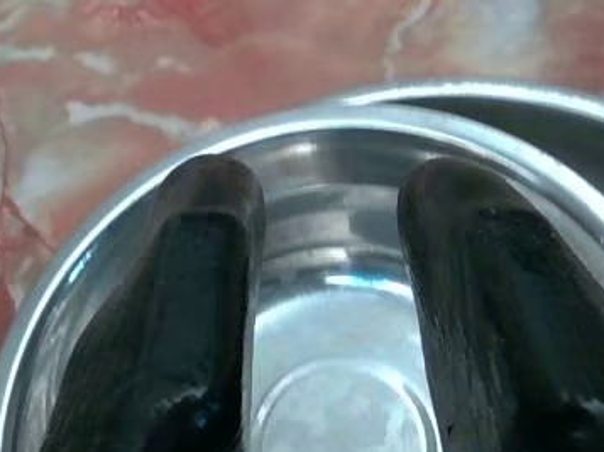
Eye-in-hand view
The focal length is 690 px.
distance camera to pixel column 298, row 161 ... 16.1 cm
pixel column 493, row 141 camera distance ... 15.6 cm
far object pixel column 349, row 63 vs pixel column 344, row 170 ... pixel column 349, row 63
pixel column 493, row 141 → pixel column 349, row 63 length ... 10.7 cm
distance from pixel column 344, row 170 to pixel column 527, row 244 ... 9.4 cm
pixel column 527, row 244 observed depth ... 7.1 cm
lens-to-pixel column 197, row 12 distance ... 28.3 cm
